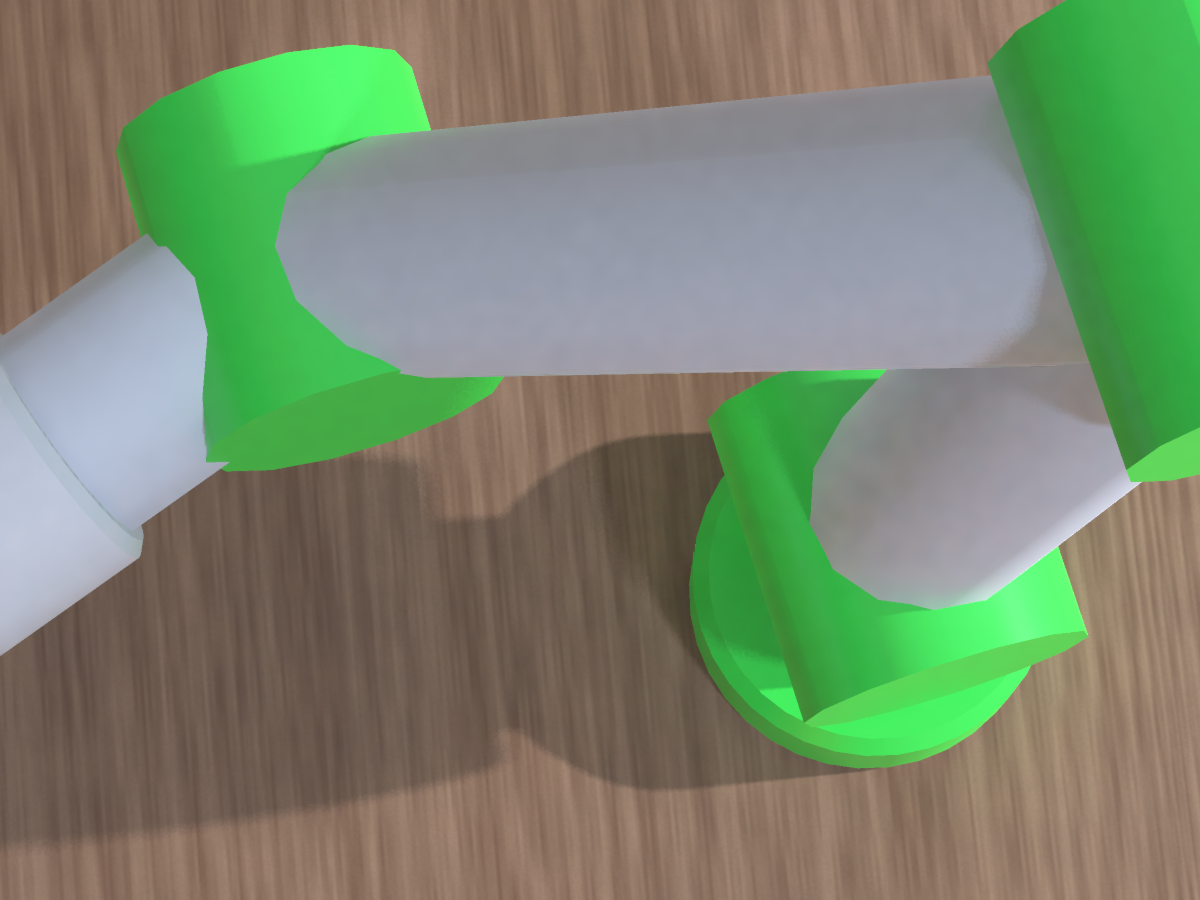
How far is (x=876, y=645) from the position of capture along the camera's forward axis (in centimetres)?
84.3

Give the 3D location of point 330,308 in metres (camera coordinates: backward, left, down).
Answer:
(-0.801, 0.060, -0.031)

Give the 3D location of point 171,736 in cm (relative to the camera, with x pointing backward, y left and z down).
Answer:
(-96.8, 11.5, 7.7)

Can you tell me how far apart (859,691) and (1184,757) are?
16.0 centimetres

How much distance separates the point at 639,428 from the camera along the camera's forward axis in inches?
38.85

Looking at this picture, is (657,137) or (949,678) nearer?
(657,137)

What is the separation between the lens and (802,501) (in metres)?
0.853

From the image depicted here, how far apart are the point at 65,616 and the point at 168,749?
46mm

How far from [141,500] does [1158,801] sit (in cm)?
30.0

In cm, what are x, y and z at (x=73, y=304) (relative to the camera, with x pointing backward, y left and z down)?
(-83.1, 12.1, -3.3)

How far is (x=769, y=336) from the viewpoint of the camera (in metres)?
0.709

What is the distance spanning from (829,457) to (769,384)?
1.20 inches

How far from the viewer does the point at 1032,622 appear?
84.5 centimetres

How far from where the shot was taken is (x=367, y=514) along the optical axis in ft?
3.219

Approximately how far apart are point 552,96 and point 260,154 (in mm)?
204

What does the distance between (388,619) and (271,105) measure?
0.662 ft

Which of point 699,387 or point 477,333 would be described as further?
point 699,387

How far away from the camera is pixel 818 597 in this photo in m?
0.852

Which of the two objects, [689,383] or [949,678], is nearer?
[949,678]

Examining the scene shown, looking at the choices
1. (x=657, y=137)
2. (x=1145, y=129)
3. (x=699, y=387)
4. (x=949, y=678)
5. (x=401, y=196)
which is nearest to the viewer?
(x=1145, y=129)

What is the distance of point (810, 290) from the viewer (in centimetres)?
69.1

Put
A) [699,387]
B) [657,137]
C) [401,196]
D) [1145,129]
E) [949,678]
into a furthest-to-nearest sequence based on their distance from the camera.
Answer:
[699,387] > [949,678] > [401,196] > [657,137] > [1145,129]

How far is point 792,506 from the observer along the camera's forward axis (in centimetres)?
85.6
